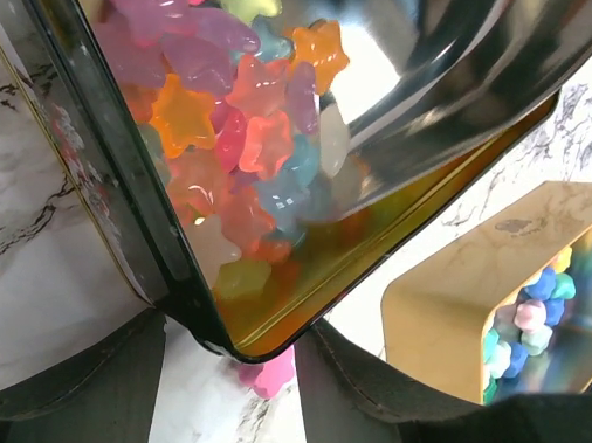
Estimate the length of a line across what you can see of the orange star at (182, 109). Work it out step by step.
True size ≈ 1.7 cm
Edges: (182, 85), (182, 152)
Size in the image = 152 - 85 = 67 px
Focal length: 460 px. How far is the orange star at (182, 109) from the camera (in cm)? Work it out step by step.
Distance = focal length * true size / size in the image = 460 * 1.7 / 67 = 11.7 cm
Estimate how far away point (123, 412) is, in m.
0.10
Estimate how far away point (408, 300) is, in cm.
21.5
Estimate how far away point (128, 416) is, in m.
0.11
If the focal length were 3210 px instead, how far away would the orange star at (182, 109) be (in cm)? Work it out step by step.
Distance = focal length * true size / size in the image = 3210 * 1.7 / 67 = 81.4 cm
